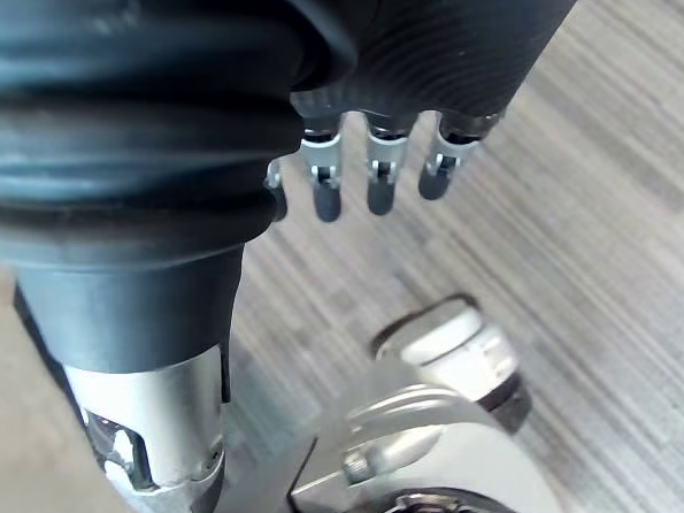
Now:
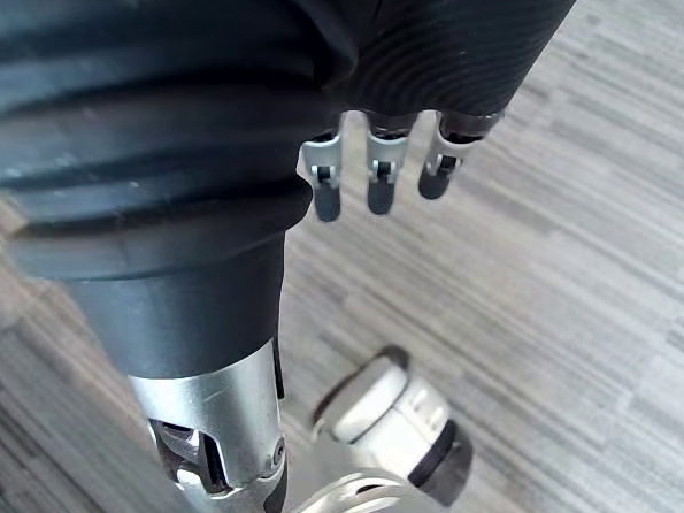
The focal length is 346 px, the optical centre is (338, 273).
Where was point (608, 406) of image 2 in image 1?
[683, 408]
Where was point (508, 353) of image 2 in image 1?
[590, 331]
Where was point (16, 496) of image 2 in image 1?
hidden
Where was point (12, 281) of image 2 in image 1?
hidden
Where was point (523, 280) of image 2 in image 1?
[633, 258]
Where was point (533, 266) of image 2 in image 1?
[650, 245]
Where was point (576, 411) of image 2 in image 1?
[646, 404]
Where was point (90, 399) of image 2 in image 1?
hidden
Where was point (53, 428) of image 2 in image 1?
hidden
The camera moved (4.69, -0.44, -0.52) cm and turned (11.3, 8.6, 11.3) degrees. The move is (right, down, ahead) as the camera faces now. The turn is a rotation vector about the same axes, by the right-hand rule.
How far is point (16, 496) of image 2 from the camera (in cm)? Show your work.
Same point in image 1: hidden, so can't triangulate
Estimated depth ≈ 55.6 cm
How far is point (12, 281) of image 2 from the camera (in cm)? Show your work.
Same point in image 1: hidden, so can't triangulate
Estimated depth ≈ 66.8 cm
